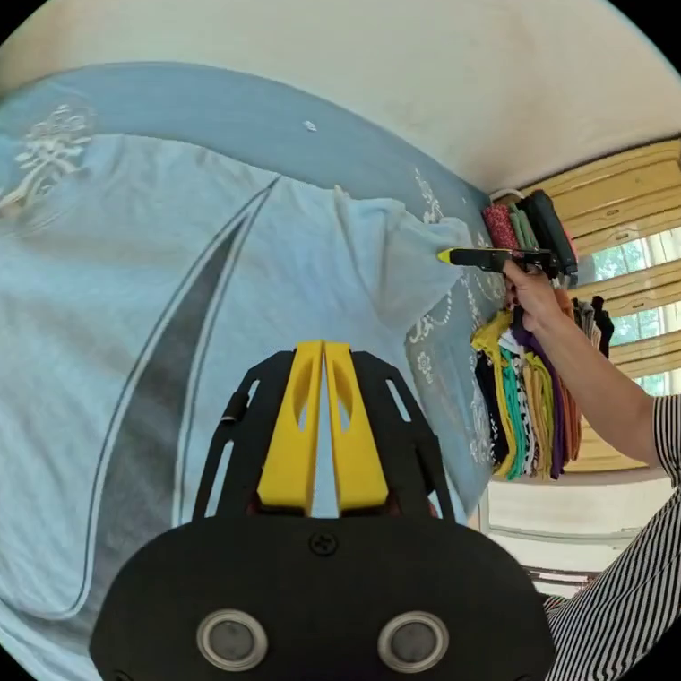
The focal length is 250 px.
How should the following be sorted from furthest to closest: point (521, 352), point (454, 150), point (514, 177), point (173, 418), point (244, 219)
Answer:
1. point (514, 177)
2. point (454, 150)
3. point (521, 352)
4. point (244, 219)
5. point (173, 418)

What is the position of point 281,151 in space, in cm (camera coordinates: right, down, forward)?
(-6.8, -23.4, 25.6)

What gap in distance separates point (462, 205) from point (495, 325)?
1.533 feet

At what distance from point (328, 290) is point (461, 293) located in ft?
1.28

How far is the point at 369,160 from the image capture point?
0.39 meters

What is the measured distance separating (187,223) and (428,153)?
2.600ft

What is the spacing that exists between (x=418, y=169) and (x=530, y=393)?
1.883 ft

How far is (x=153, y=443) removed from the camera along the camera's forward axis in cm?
13.0

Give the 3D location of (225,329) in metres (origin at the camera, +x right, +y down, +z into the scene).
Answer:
(-0.087, -0.009, 0.178)

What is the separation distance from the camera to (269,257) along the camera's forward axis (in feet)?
0.70

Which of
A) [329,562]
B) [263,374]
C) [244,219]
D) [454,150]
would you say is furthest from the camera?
[454,150]

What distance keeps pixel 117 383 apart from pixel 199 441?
6.9cm

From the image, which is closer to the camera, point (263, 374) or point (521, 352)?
point (263, 374)

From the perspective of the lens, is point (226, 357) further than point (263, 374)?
Yes

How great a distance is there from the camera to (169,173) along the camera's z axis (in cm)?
16.2

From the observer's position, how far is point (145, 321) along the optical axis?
14.1 cm

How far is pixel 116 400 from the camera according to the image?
119 millimetres

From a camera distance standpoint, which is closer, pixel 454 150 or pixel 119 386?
pixel 119 386

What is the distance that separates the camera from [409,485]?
0.06 m

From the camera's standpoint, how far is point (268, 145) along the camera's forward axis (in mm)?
245

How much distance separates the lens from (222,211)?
19.4cm

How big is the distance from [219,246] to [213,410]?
0.430ft

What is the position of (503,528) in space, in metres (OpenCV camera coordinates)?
(1.430, 1.566, 1.518)
